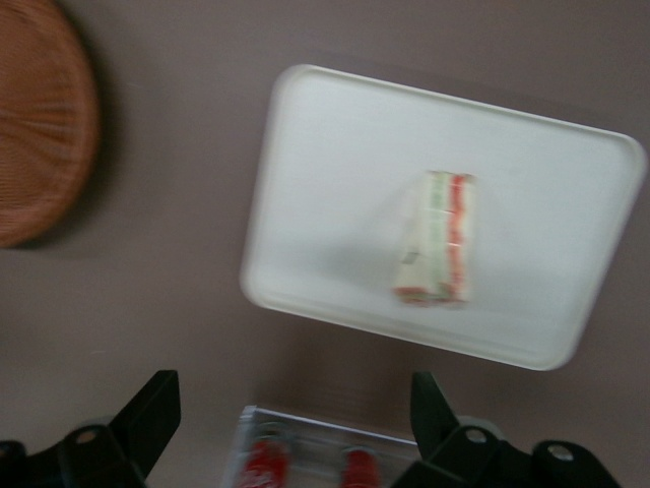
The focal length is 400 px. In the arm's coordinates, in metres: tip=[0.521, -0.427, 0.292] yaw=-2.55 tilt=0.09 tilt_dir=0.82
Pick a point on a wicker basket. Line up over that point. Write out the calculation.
Wicker basket: pixel (48, 99)
Going straight down, the gripper lands at: (337, 249)
Offset right in the picture ≈ -0.313 m
Offset up in the picture ≈ 0.165 m
Picture right, in the arm's axes = (cos(yaw), sin(yaw)) = (cos(-2.55), sin(-2.55)) = (-0.830, -0.558)
Picture up, in the arm's axes = (-sin(yaw), cos(yaw)) = (0.558, -0.830)
Move = offset right × picture right + offset up × picture up = -0.313 × (-0.830, -0.558) + 0.165 × (0.558, -0.830) = (0.352, 0.038) m
New position = tip + move = (0.521, -0.427) + (0.352, 0.038) = (0.873, -0.389) m
Length of the move = √(0.352² + 0.038²) = 0.354 m
Lined up before moving (within 0.02 m)? 0.354 ≥ 0.02, so no
